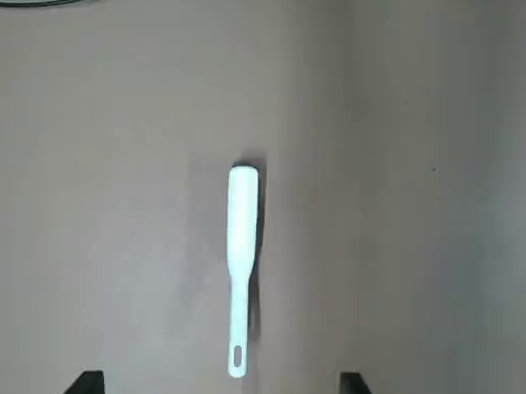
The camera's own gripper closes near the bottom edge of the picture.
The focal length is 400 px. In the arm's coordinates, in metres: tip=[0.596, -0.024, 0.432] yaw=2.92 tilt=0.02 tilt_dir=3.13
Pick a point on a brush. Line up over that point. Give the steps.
Brush: pixel (241, 266)
Going straight down, the gripper lands at: (238, 252)
Gap right in the picture ≈ 0.003 m
Gap up in the picture ≈ -0.020 m
Picture right, in the arm's axes = (cos(yaw), sin(yaw)) = (cos(2.92), sin(2.92)) = (-0.976, 0.220)
Picture up, in the arm's axes = (-sin(yaw), cos(yaw)) = (-0.220, -0.976)
Move = gap right · picture right + gap up · picture up = 0.003 · (-0.976, 0.220) + (-0.020) · (-0.220, -0.976) = (0.001, 0.020) m
New position = tip + move = (0.596, -0.024) + (0.001, 0.020) = (0.597, -0.004) m
Distance to move = √(0.001² + 0.020²) = 0.02002 m
Lined up before moving (within 0.02 m)? 0.02002 ≥ 0.02, so no
